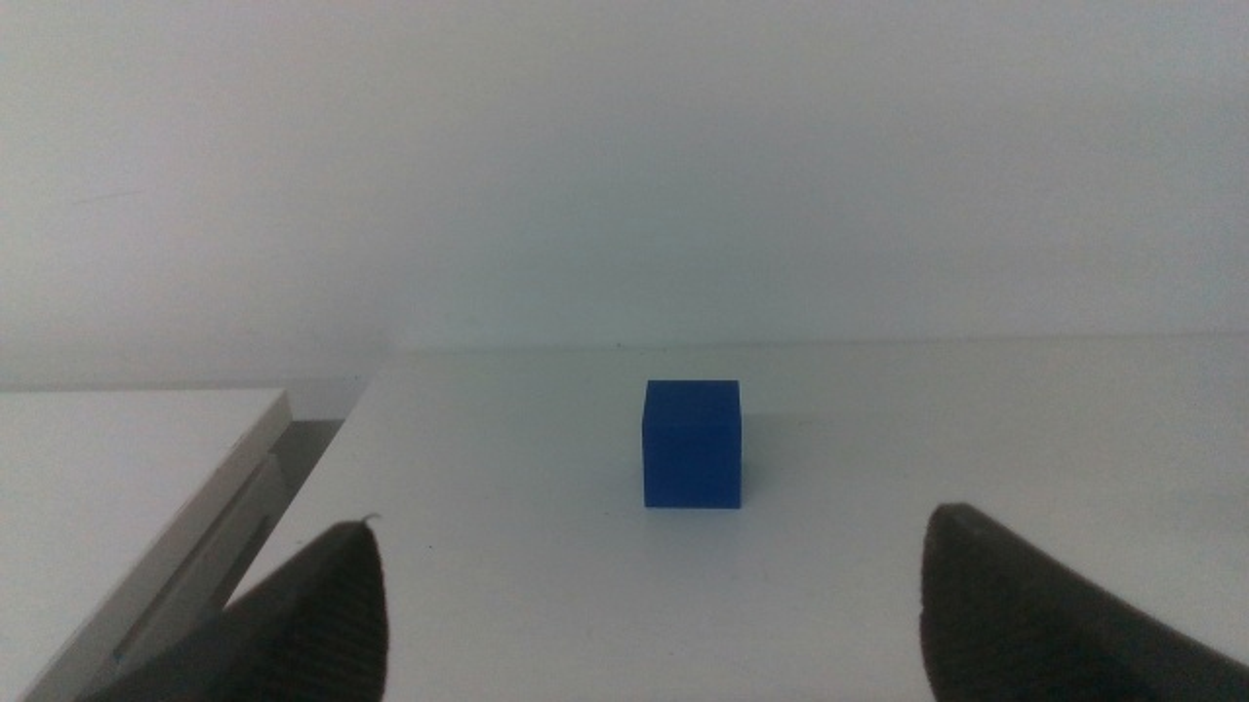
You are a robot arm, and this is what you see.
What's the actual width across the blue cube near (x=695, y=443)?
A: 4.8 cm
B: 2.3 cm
A
